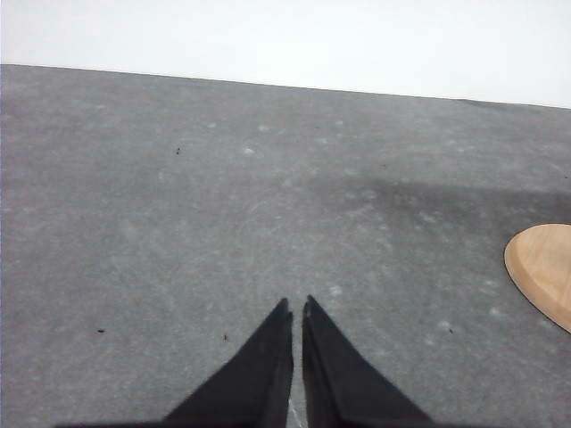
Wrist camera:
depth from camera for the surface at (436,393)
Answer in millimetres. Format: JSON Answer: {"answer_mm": 232}
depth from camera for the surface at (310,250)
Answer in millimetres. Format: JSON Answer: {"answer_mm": 331}
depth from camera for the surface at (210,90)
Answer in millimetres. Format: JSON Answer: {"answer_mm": 648}
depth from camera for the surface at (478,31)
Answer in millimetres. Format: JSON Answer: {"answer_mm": 681}
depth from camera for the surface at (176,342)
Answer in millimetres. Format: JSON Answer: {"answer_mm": 242}
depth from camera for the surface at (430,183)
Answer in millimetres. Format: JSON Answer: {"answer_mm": 454}
